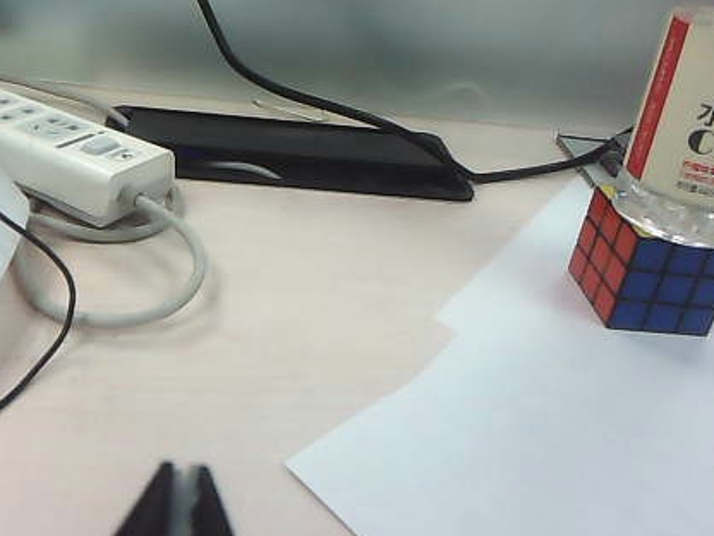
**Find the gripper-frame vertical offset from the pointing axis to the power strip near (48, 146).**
It's 5.0 inches down in the gripper's frame.

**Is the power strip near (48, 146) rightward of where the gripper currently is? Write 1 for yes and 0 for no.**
0

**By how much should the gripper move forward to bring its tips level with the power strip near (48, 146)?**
12.8 inches in the pointing direction.

